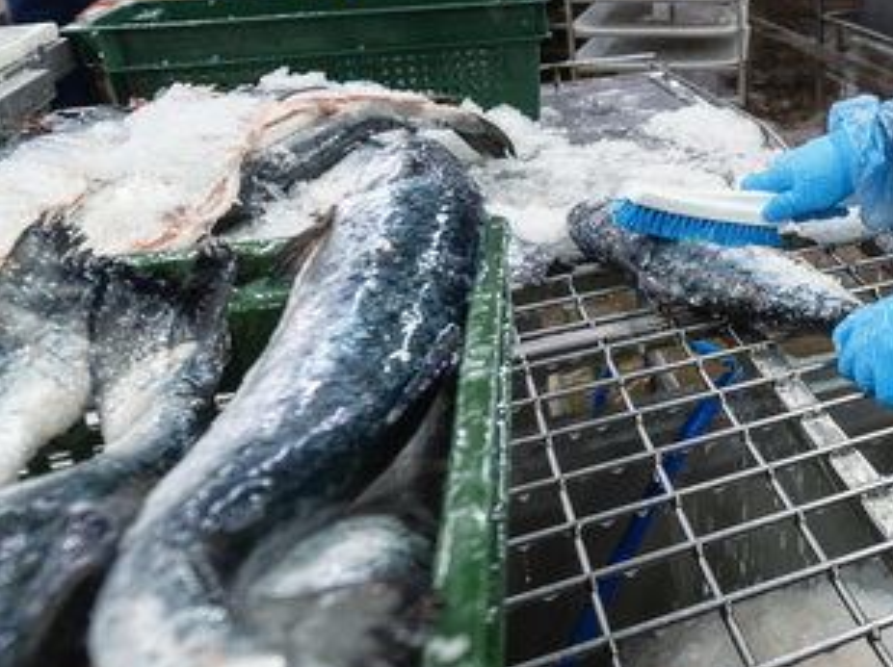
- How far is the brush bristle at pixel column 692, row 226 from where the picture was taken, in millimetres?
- It's about 1192mm away.
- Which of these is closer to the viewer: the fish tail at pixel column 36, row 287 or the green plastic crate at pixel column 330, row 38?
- The fish tail is the nearer one.
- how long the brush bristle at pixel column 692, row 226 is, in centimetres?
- 18.7cm.
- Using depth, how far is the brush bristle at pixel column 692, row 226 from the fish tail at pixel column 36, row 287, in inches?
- They're about 25.9in apart.
